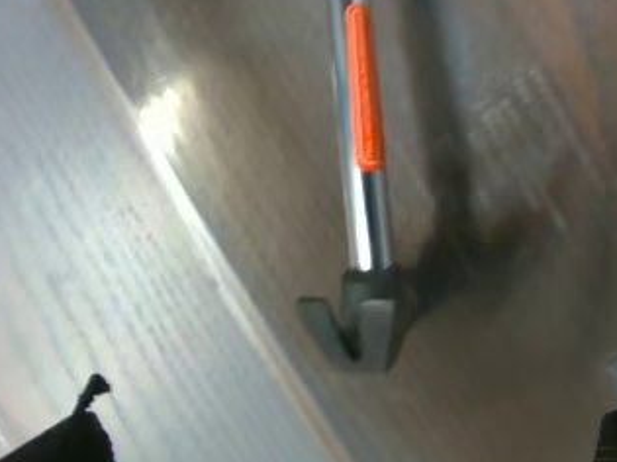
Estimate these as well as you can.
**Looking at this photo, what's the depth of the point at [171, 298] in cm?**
18.7 cm

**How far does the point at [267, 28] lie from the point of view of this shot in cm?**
16.8 cm

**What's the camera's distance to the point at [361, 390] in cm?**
17.8 cm

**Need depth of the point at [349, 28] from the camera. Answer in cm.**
13.9 cm

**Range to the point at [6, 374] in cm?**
20.4 cm

